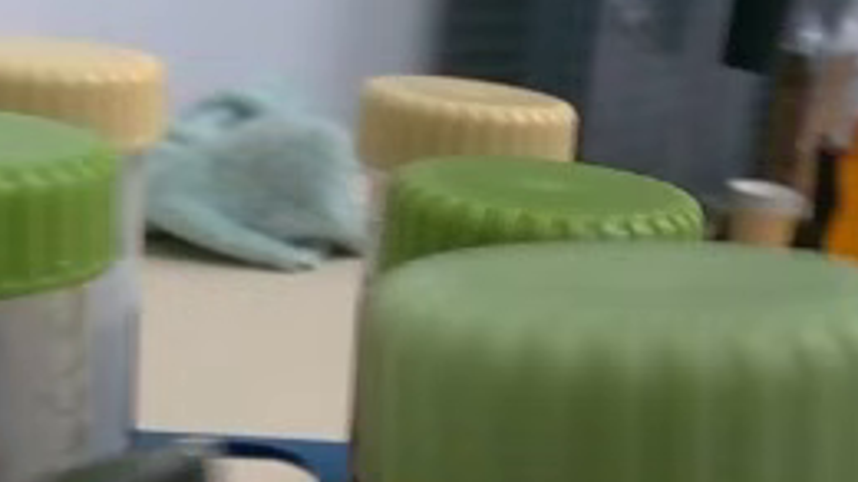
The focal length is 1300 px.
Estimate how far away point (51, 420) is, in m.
0.13
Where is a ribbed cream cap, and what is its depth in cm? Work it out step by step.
Location: (414, 117)
Edge pixels: (361, 123), (575, 123)
Apparent size = 575 - 361 = 214 px
True size ≈ 3.3 cm
Depth = focal length · true size / apparent size = 1300 · 3.3 / 214 = 20.0 cm
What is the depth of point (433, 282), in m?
0.08
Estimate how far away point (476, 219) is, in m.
0.13
